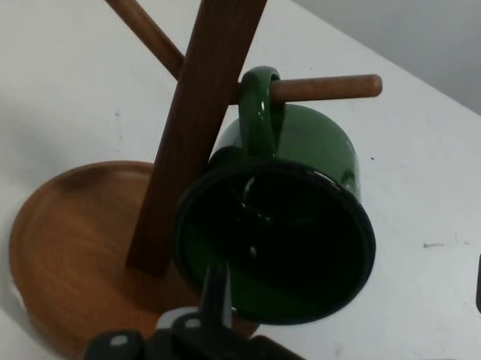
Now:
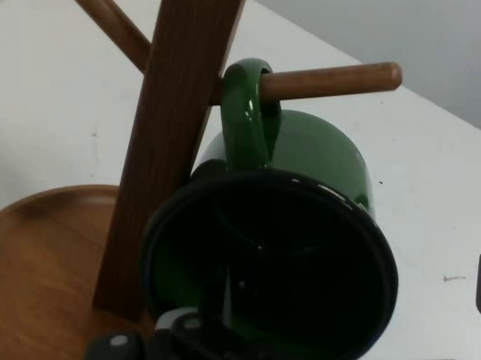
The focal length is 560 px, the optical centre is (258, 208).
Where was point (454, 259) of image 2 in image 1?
[435, 229]
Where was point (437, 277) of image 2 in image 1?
[417, 243]
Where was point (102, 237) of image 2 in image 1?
[130, 207]
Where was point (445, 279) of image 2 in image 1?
[424, 246]
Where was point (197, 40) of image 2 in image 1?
[221, 56]
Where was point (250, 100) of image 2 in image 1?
[262, 102]
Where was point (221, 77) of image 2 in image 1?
[239, 82]
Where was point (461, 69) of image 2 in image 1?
[456, 46]
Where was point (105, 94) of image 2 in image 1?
[124, 75]
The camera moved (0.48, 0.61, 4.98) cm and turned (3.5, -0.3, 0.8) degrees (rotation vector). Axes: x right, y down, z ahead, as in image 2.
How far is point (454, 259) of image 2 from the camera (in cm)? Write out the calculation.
Match in image 1: (435, 229)
Lens distortion: small
Corrected for the turn = (435, 229) rotated by (-3.5, 0.3, -0.8) degrees = (439, 261)
Shift in x = 439 - 454 = -15 px
Pixels from centre = 439 - 258 = 181 px
Depth = (focal length × move right - pixels from centre × move ahead) / shift = (560 × 0.48 - 181 × 4.98) / (-15) = (268.8 - 901.38) / (-15) = -632.58 / (-15) = 42.2 cm
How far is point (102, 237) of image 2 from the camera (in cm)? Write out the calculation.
Match in image 1: (130, 207)
Lens distortion: small
Corrected for the turn = (130, 207) rotated by (-3.5, 0.3, -0.8) degrees = (133, 243)
Shift in x = 133 - 102 = 31 px
Pixels from centre = 133 - 258 = -125 px
Depth = (focal length × move right - pixels from centre × move ahead) / shift = (560 × 0.48 - (-125) × 4.98) / 31 = (268.8 - (-622.5)) / 31 = 891.3 / 31 = 28.8 cm
